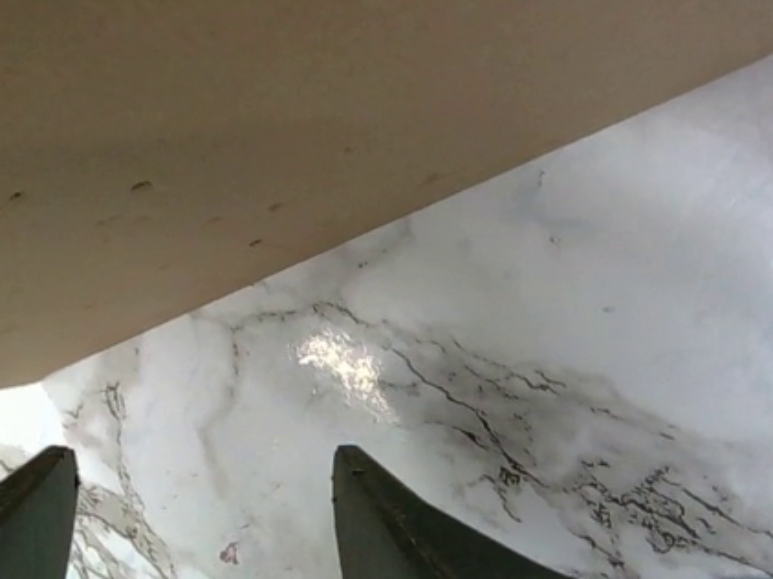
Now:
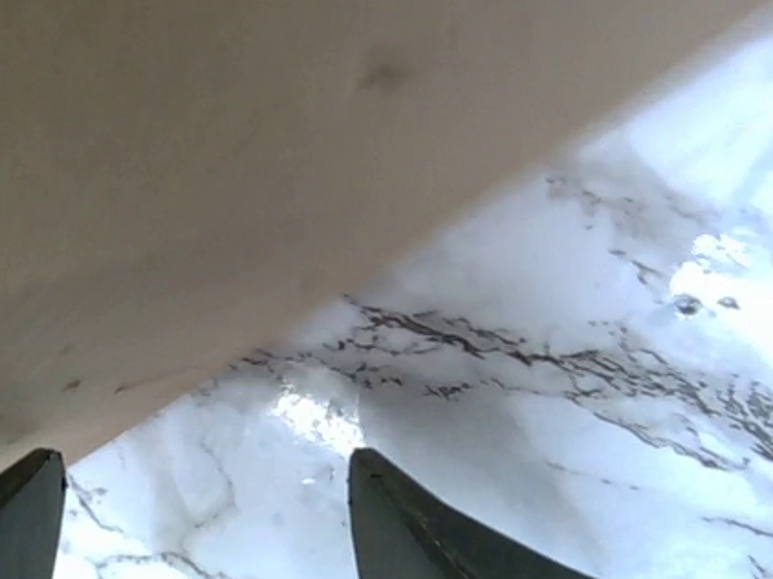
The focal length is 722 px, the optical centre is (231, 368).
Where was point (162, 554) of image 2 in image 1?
[313, 305]
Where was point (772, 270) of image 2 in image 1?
out of view
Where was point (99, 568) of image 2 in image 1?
[235, 332]
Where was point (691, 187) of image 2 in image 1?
out of view
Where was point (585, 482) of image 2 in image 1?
out of view
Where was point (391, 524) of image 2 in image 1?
on the gripper
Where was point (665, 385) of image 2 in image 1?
out of view
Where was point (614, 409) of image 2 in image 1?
out of view
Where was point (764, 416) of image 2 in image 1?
out of view
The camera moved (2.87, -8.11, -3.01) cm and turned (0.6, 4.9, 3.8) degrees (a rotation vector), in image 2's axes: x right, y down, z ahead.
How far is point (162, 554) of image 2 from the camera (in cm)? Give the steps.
Match in image 1: (313, 305)
Lens distortion: small
Without the rotation = (313, 305) rotated by (-0.6, -4.9, -3.8) degrees = (247, 310)
Disparity in y = 310 − 554 = -244 px
Pixels from centre = 310 − 368 = -58 px
Depth = (focal length × move down − pixels from centre × move ahead) / disparity = (722 × (-8.11) − (-58) × (-3.01)) / (-244) = (-5855.42 − 174.58) / (-244) = -6030 / (-244) = 24.7 cm
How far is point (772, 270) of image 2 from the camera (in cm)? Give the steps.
Match in image 1: out of view, so can't triangulate
Depth ≈ 15.9 cm
